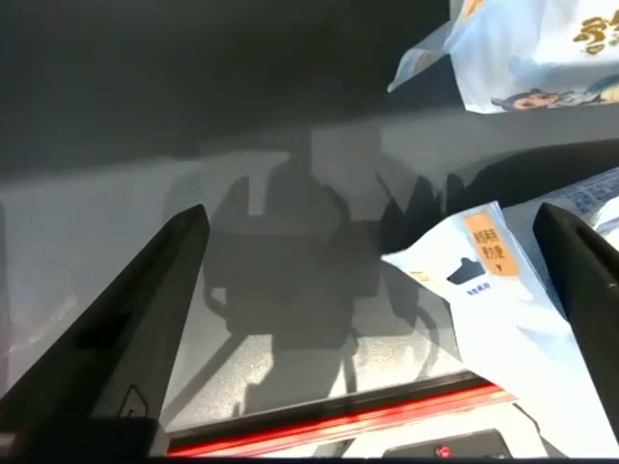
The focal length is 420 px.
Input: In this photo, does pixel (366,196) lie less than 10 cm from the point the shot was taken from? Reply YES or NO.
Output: NO
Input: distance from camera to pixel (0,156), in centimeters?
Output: 21.9 cm or so.
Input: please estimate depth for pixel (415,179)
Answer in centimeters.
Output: I'd estimate 21.6 cm.
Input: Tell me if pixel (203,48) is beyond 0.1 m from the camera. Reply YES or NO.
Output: YES
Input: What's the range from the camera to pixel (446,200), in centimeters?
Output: About 21.2 cm.
